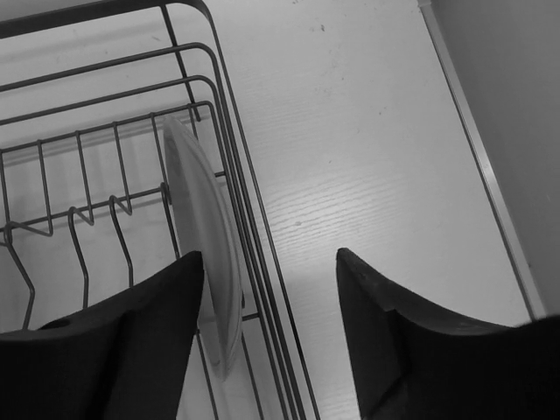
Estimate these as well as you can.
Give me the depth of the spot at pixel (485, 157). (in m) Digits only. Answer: 0.305
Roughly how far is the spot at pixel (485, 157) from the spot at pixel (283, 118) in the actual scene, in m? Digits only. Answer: 0.183
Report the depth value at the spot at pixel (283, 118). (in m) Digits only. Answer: 0.296
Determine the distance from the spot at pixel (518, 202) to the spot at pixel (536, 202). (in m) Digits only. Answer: 0.014
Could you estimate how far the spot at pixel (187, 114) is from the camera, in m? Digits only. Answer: 0.294
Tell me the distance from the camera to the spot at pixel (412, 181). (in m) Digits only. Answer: 0.289
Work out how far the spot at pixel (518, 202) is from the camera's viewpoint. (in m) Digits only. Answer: 0.305
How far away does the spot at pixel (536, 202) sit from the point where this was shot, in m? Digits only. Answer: 0.293
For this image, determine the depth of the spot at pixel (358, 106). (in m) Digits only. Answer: 0.299
